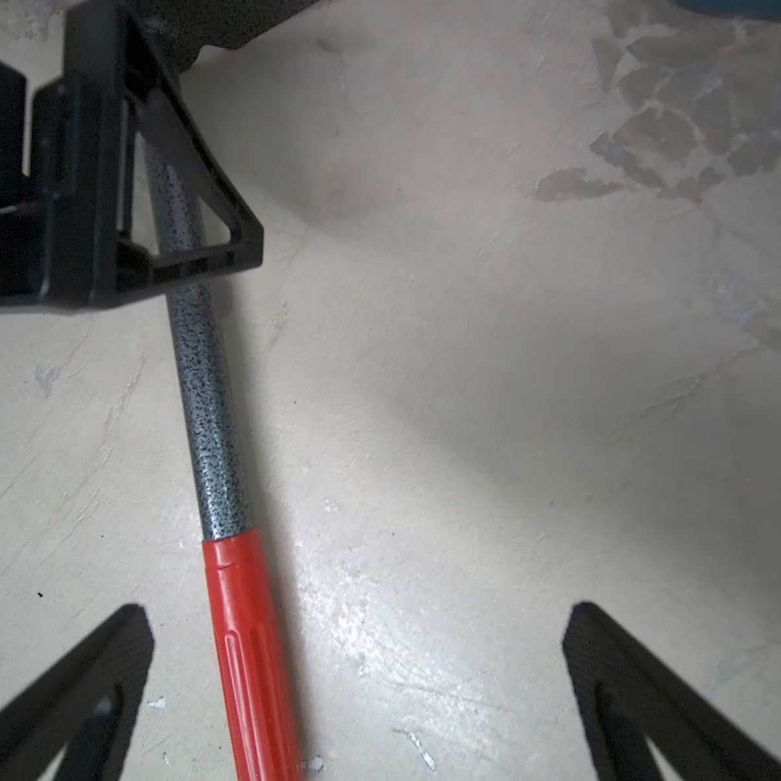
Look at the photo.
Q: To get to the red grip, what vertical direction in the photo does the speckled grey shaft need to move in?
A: down
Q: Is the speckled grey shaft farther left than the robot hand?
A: yes
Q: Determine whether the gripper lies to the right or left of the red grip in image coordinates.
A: right
